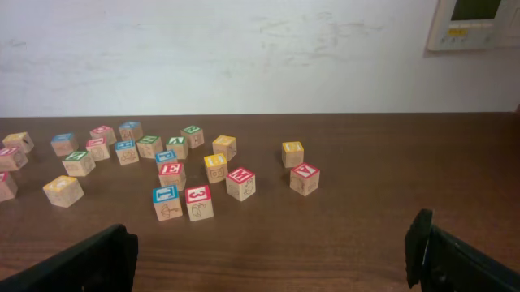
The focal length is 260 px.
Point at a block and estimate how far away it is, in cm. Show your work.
Pixel: (199, 202)
Opposite edges: (196, 187), (202, 219)
Apparent span = √((202 − 196)² + (219 − 187)²) = 33 px
Real span ≈ 4.1 cm
Depth = focal length × real span ÷ apparent span = 260 × 4.1 ÷ 33 = 32.3 cm
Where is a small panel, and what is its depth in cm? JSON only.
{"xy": [470, 23], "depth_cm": 51.3}
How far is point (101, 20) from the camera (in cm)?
53.6
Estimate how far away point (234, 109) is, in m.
0.627
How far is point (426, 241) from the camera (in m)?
0.084
